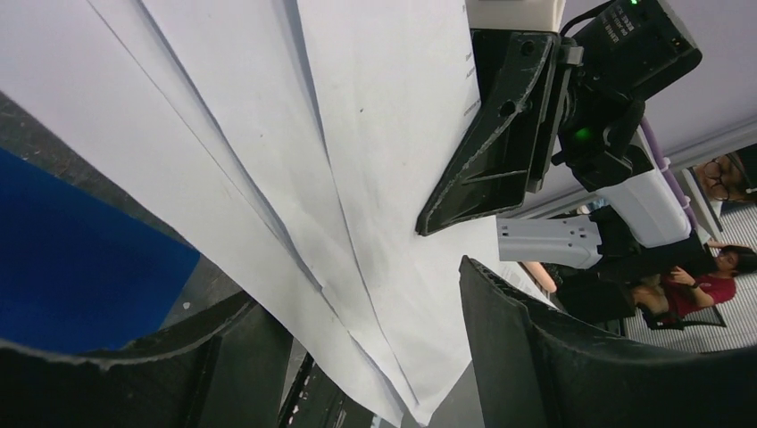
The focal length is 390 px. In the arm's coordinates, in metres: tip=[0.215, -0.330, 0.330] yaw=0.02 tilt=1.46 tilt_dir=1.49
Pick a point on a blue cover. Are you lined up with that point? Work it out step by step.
Blue cover: at (95, 271)
Spot straight below the gripper: (324, 288)
Offset right in the image ≈ -0.070 m
Offset up in the image ≈ 0.076 m
Image right, in the arm's axes = (cos(yaw), sin(yaw)) = (cos(0.02), sin(0.02)) = (1.000, 0.020)
Image up, in the arm's axes = (-sin(yaw), cos(yaw)) = (-0.020, 1.000)
Move = offset right × image right + offset up × image up = -0.070 × (1.000, 0.020) + 0.076 × (-0.020, 1.000) = (-0.072, 0.075) m
Target = tip + move = (0.215, -0.330) + (-0.072, 0.075) = (0.143, -0.255) m
Distance to move = √((-0.072)² + 0.075²) = 0.104 m
Lined up (within 0.02 m)? 0.104 ≥ 0.02, so no
